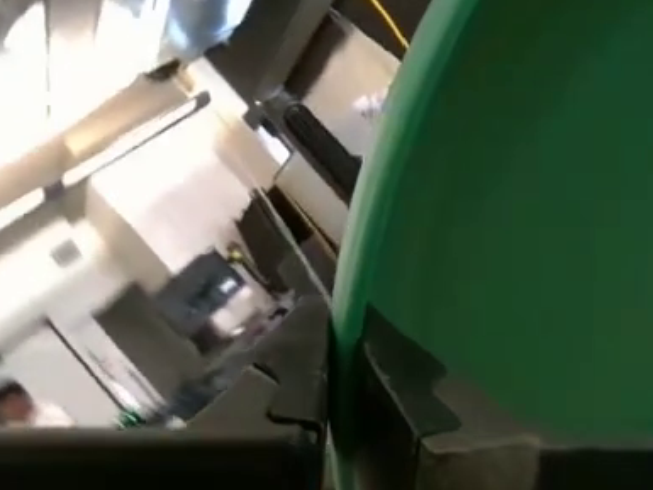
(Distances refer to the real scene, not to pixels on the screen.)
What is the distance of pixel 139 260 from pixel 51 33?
2.244 m

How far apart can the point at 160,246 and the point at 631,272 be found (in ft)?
14.980

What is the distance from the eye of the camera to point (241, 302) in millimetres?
3095

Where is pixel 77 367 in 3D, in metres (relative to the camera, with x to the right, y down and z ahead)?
(-1.464, 0.716, 3.084)

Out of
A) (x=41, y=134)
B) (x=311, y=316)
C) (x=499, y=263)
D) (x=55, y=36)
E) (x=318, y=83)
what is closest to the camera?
(x=311, y=316)

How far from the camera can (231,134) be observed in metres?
4.646

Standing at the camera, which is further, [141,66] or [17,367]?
[141,66]

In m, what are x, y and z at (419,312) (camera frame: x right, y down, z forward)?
(0.021, 0.015, 0.126)

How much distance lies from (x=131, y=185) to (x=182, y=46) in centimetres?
135.5

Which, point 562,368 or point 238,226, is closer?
point 562,368

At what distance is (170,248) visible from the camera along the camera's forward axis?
14.743 ft

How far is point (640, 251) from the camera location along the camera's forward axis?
0.488 ft

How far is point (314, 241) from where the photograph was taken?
4.171 m

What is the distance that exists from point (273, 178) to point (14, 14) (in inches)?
99.50

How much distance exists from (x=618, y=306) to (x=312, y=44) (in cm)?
406.4

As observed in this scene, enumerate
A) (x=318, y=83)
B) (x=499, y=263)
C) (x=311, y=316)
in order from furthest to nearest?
(x=318, y=83) > (x=499, y=263) > (x=311, y=316)

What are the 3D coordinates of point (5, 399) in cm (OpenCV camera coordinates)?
(-183.0, 88.3, 295.5)

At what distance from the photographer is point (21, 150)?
330.9 centimetres

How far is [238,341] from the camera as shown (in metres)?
3.077

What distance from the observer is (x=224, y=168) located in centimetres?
478.6

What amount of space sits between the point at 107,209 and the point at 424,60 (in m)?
4.740

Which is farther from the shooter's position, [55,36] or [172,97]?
[172,97]

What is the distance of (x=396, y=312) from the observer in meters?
0.121
